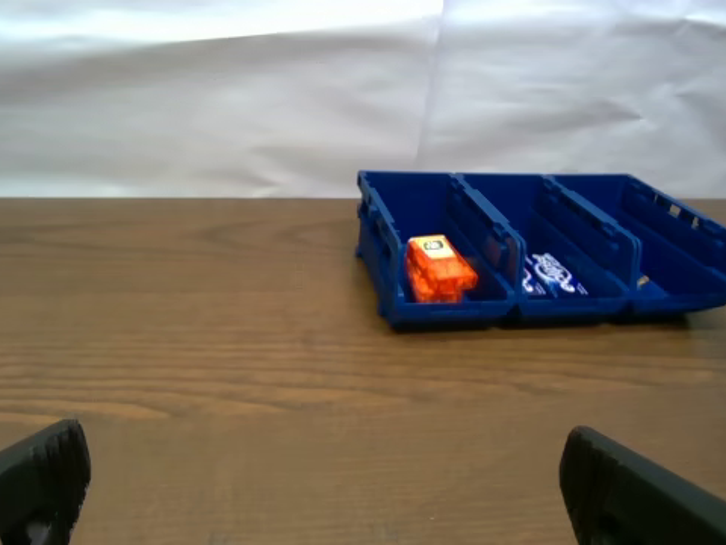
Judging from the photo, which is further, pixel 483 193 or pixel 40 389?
pixel 483 193

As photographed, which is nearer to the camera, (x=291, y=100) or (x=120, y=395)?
(x=120, y=395)

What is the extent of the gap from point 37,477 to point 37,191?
0.591 meters

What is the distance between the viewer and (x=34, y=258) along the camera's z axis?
440mm

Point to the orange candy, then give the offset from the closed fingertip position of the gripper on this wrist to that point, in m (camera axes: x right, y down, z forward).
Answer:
(439, 268), offset (0.071, -0.039, 0.313)

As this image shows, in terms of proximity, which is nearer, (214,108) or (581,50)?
(214,108)

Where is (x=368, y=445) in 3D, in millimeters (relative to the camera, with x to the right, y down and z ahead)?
(3, 107, 303)

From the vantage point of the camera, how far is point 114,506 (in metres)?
0.247

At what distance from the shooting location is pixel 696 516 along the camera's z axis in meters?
0.067

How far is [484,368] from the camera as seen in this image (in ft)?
1.237

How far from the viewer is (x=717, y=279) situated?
43.9cm

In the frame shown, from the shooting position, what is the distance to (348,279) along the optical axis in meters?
0.468

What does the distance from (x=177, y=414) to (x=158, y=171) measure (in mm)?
357

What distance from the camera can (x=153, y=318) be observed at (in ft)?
1.257

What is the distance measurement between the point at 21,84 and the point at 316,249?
0.364 m

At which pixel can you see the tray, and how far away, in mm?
(552, 250), 495 mm

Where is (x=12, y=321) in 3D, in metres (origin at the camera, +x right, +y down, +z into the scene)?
(-0.277, 0.039, 0.360)

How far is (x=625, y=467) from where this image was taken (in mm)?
79

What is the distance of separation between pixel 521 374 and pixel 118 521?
0.929ft
